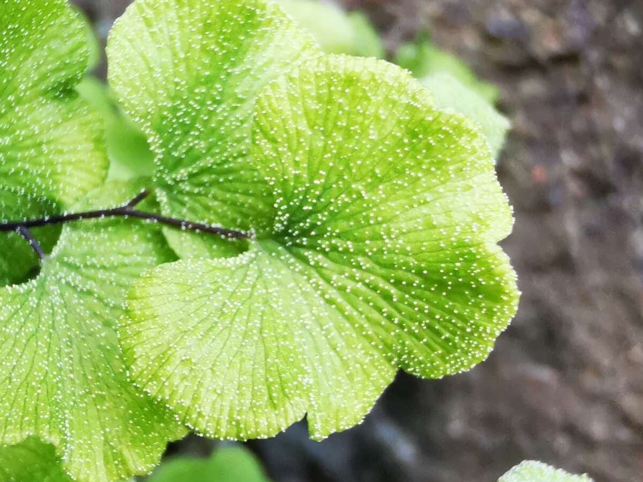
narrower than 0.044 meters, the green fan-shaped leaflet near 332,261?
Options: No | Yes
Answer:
Yes
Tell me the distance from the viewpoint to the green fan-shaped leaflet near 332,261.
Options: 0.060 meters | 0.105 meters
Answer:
0.060 meters
